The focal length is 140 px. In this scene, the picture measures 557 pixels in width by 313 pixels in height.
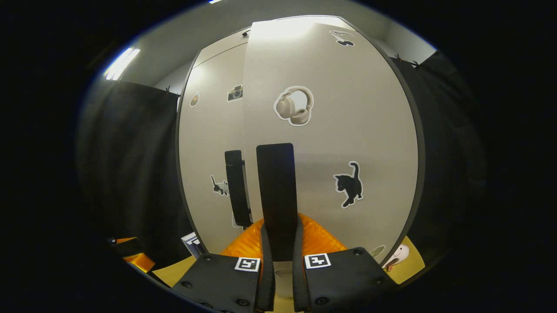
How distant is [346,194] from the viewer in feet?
0.472

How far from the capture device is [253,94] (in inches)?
6.14

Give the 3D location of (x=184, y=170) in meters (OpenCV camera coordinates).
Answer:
(-0.146, 0.019, 0.179)

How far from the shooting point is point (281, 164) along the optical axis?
4.43 inches

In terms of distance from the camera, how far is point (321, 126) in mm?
148

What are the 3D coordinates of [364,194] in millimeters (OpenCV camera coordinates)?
(103, 48, 142)

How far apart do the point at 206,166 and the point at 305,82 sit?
0.588 ft

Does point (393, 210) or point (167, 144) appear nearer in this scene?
point (393, 210)

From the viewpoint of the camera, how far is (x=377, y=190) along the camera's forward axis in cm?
13.9

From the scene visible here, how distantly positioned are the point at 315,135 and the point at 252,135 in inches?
2.81

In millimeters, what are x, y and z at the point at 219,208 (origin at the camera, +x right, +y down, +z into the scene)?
(-83, 75, 170)

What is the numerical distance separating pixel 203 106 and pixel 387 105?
0.263 meters

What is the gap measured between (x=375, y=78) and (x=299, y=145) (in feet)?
0.549

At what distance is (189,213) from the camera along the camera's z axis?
185 millimetres

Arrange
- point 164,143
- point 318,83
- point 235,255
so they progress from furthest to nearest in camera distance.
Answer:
point 164,143
point 318,83
point 235,255

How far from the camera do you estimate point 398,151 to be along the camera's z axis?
131 mm

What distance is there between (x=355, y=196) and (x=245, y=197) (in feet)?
0.436

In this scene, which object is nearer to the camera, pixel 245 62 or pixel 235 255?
pixel 235 255

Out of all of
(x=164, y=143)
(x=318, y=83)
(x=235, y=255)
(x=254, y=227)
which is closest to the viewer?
(x=235, y=255)

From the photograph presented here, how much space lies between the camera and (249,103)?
156mm

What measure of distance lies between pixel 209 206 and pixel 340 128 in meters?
0.210

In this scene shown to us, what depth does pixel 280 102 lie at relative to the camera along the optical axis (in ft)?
0.503

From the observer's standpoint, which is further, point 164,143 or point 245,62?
point 164,143
